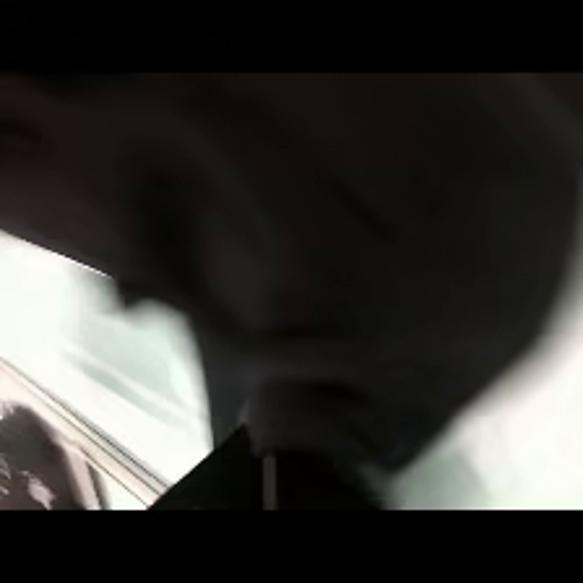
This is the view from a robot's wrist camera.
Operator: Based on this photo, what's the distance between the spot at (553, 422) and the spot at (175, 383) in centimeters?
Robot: approximately 22.1 cm
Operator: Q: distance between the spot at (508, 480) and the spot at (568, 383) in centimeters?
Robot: approximately 4.5 cm
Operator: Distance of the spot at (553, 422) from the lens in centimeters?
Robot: approximately 17.2 cm
